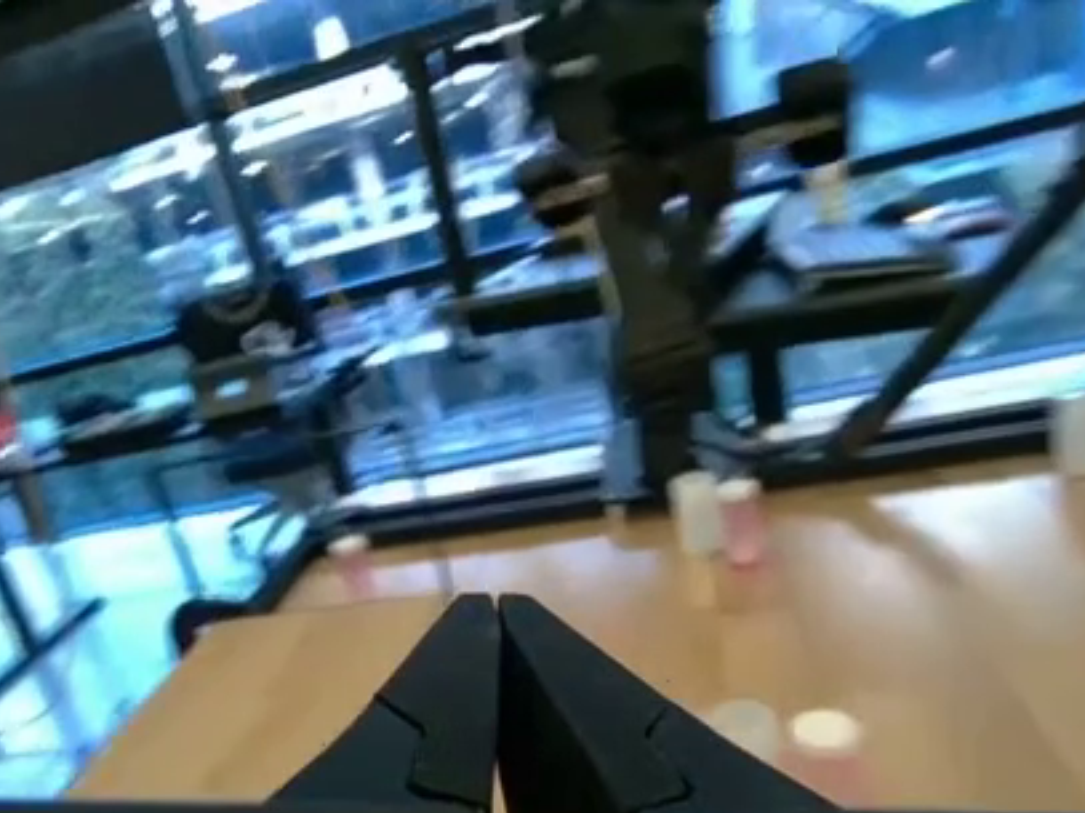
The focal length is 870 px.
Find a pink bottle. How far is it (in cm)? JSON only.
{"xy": [739, 491], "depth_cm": 64.2}
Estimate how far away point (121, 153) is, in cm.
284.5
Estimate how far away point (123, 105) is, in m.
2.79
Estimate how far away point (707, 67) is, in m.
0.45
